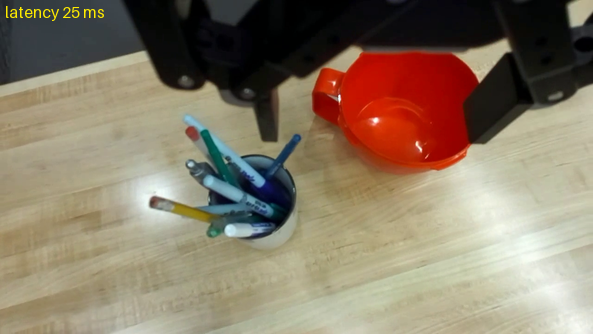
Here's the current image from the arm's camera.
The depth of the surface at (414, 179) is thirty-five centimetres.
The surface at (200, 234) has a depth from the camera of thirty-four centimetres.
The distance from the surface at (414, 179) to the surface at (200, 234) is twenty-two centimetres.
